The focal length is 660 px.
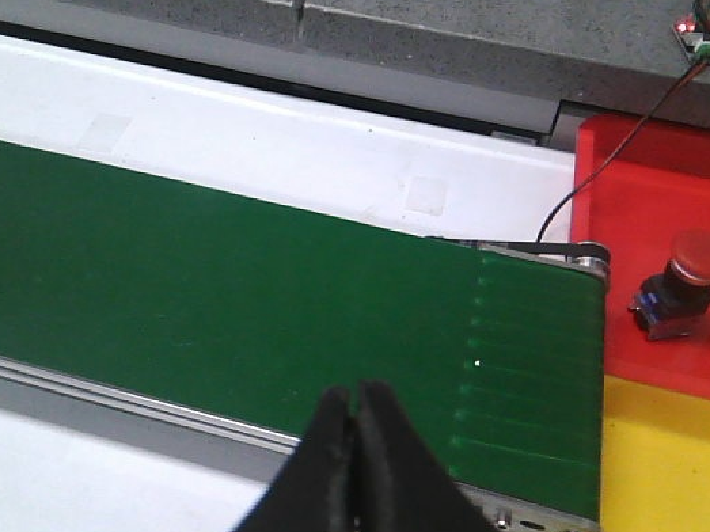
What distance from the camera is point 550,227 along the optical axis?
506 mm

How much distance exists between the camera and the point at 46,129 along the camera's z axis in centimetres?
55.9

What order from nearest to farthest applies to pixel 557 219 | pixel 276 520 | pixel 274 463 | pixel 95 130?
pixel 276 520 → pixel 274 463 → pixel 557 219 → pixel 95 130

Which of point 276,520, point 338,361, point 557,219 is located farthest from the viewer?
point 557,219

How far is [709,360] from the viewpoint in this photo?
1.449 ft

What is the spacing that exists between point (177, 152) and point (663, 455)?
16.37 inches

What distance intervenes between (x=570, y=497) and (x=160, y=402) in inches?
8.09

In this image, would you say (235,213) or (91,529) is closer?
(91,529)

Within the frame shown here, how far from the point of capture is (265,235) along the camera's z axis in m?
0.41

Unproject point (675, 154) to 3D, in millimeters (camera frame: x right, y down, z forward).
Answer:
(256, -90, 533)

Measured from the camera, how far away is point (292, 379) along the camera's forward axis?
350 mm

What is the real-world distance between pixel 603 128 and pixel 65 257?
411mm

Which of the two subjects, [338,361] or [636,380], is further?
[636,380]

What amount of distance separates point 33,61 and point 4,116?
76mm

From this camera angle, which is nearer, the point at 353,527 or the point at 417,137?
the point at 353,527

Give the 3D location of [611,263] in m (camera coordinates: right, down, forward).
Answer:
(0.189, -0.002, 0.490)

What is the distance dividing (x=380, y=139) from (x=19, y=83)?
32.5 centimetres

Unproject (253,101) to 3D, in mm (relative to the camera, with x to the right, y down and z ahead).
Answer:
(-91, -147, 592)

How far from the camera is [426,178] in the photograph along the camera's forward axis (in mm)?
540

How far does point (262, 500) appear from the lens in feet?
0.25

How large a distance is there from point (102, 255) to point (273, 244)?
0.331ft

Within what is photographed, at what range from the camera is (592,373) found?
0.36m

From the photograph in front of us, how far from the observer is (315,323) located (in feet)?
1.22
